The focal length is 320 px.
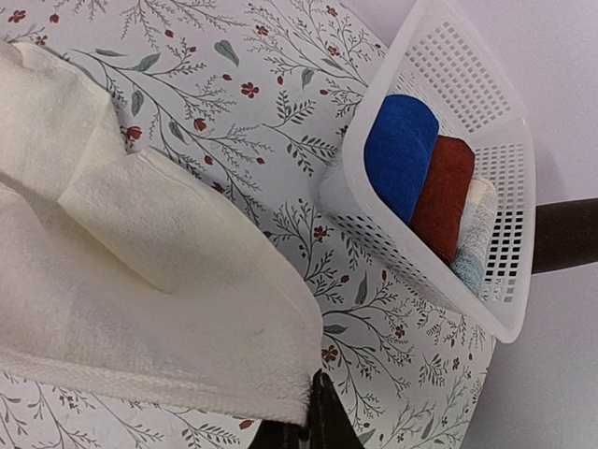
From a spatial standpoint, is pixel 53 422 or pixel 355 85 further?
pixel 355 85

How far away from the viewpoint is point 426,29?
0.343 metres

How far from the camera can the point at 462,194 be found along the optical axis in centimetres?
29.4

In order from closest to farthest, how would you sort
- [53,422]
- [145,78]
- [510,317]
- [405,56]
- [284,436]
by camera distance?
[284,436] → [53,422] → [145,78] → [510,317] → [405,56]

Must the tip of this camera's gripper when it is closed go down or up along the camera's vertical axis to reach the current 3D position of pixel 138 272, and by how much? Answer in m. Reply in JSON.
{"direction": "up", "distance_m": 0.021}

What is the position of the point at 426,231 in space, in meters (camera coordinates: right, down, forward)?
(0.111, 0.008, 0.266)

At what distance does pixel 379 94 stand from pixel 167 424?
10.64 inches

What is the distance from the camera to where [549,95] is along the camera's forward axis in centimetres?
33.1

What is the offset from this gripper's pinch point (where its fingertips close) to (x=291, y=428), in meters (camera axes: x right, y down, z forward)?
(-0.003, -0.004, -0.029)

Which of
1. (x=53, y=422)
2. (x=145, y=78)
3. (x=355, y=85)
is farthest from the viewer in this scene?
(x=355, y=85)

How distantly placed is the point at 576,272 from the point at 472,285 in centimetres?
35.2

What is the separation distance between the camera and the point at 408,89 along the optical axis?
38.5cm

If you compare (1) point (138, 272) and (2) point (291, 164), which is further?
(2) point (291, 164)

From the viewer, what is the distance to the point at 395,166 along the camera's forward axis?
25.3 cm

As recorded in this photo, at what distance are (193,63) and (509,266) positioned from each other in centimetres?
37.0

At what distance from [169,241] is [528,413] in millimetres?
548

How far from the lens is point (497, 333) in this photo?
0.748 feet

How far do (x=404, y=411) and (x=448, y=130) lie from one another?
0.376 meters

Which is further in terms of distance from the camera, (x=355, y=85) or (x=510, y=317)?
(x=355, y=85)

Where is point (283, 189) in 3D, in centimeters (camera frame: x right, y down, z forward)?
(-1.4, -2.8, 26.6)

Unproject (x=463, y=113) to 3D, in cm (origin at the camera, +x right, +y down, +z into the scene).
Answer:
(24.4, -16.2, 41.5)

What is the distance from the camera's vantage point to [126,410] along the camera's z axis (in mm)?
170

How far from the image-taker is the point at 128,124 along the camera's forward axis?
207 mm

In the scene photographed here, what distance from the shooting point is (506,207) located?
0.337m

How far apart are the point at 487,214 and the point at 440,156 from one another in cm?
8.4

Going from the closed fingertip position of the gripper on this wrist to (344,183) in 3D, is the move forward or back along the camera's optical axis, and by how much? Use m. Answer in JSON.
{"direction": "forward", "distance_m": 0.075}

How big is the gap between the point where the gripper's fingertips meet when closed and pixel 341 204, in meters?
0.148
